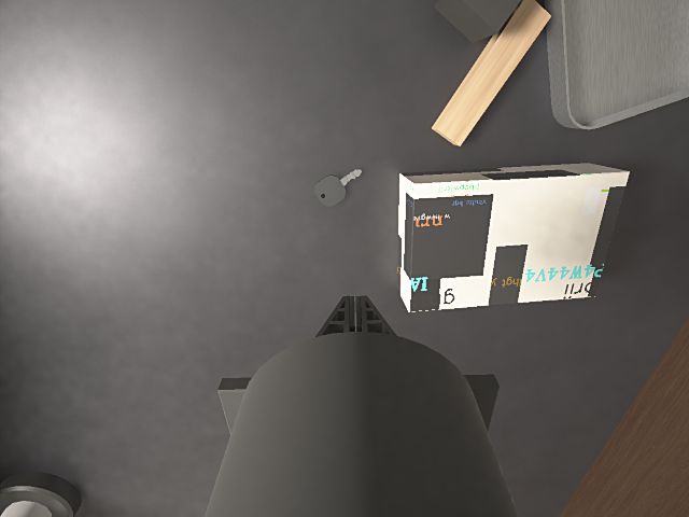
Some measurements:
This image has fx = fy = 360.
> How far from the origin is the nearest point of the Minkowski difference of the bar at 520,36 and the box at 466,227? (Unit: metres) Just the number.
0.022
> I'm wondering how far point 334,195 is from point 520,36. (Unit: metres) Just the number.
0.186
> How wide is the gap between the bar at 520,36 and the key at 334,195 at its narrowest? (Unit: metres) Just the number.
0.069
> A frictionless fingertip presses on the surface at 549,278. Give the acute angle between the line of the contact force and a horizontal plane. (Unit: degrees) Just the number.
90
